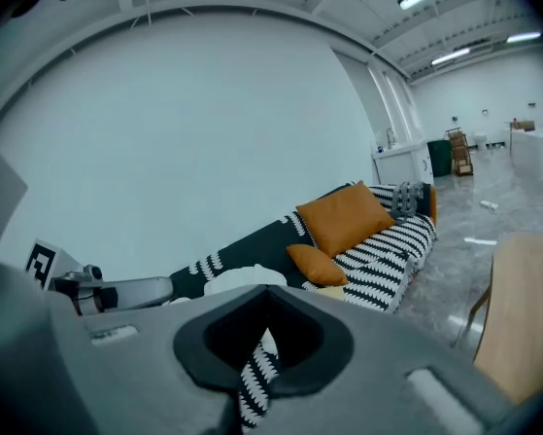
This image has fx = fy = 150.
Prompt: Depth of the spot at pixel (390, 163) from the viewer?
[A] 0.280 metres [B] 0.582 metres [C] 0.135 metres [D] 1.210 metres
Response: D

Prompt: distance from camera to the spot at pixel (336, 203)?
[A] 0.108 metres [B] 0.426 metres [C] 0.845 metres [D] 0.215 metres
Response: C

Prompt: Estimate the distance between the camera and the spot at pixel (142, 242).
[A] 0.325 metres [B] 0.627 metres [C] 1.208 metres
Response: B

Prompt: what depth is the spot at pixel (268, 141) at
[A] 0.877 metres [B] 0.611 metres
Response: A

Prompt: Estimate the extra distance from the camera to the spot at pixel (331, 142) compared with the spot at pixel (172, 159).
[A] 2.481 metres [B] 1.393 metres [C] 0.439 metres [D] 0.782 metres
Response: C

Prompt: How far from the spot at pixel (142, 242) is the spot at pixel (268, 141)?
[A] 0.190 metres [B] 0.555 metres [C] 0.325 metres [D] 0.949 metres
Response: D

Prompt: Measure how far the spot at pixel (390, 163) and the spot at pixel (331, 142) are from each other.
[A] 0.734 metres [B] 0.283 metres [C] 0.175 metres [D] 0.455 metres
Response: A

